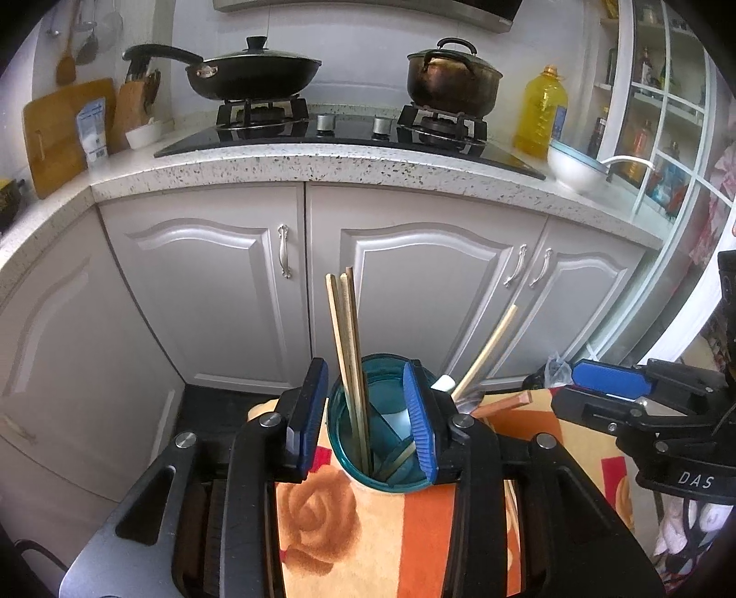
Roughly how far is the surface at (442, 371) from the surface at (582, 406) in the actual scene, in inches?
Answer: 27.1 inches.
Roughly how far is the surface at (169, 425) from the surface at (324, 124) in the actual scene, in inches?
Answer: 34.6 inches.
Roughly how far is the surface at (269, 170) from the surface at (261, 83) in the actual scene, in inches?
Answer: 10.7 inches.
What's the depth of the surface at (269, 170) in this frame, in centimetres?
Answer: 35.1 centimetres.
